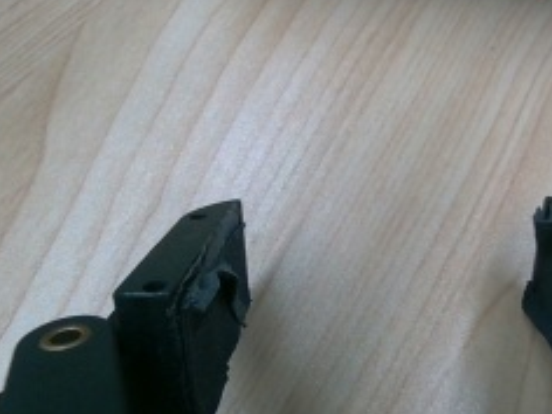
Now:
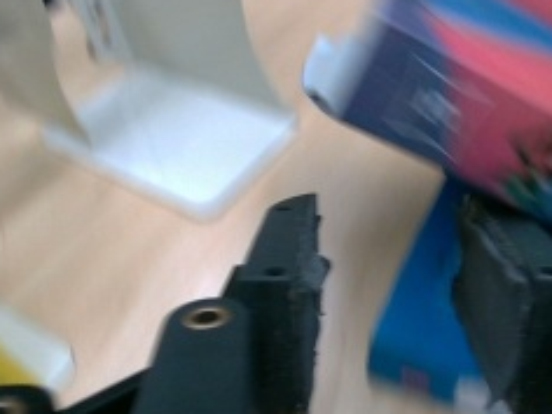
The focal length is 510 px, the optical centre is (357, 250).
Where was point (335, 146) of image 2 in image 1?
out of view
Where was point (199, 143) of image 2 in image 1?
out of view
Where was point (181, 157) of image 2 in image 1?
out of view
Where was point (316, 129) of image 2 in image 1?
out of view
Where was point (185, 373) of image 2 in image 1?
on the gripper
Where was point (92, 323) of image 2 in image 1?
out of view
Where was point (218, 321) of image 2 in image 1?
on the gripper
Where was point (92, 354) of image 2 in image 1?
out of view
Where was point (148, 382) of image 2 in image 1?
on the gripper
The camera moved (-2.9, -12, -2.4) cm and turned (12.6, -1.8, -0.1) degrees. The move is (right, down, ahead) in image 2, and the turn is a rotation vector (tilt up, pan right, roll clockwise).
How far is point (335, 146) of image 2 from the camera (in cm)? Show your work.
In image 1: out of view, so can't triangulate
Estimated depth ≈ 29.0 cm
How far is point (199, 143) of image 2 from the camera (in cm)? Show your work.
In image 1: out of view, so can't triangulate
Estimated depth ≈ 29.1 cm
